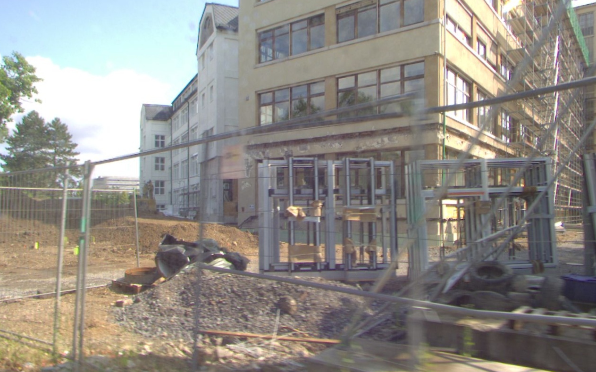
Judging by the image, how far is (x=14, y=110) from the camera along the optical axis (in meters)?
22.4

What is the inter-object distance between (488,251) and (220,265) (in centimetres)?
475

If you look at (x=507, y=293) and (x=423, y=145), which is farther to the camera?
(x=423, y=145)

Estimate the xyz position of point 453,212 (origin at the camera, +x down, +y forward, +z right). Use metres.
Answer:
(1.37, 25.05, 8.25)

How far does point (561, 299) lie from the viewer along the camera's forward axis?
20.1 feet

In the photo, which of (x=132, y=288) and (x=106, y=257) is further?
(x=106, y=257)

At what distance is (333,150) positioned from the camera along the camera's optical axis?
26.0 metres

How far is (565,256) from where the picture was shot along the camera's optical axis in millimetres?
18401

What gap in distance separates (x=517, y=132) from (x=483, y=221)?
30.7m

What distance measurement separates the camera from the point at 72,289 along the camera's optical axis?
8.46 m

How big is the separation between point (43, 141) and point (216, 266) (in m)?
78.7

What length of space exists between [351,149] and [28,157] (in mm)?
69776

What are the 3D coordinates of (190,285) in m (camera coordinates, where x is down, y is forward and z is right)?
(1.56, 7.45, -1.77)

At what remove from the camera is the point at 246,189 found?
2988 cm

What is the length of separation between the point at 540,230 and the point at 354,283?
378cm

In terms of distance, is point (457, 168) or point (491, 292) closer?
point (491, 292)

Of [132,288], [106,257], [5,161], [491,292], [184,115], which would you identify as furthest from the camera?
[5,161]

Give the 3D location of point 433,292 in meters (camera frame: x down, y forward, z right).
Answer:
(1.71, 7.74, 2.24)

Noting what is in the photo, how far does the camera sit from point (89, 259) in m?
15.7

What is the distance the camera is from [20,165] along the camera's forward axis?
7496cm

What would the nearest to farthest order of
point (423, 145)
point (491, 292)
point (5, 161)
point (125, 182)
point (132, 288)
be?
point (125, 182)
point (491, 292)
point (132, 288)
point (423, 145)
point (5, 161)

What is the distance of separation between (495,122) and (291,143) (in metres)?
14.8

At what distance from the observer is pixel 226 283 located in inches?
284
